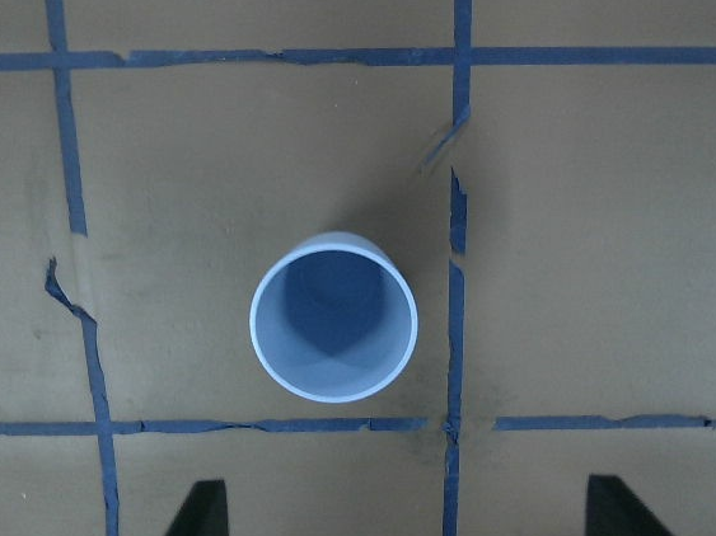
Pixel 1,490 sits 16.1 inches from the camera.
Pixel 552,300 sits 14.8 inches from the camera.
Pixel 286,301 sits 13.3 inches from the camera.
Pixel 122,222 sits 14.5 inches from the camera.
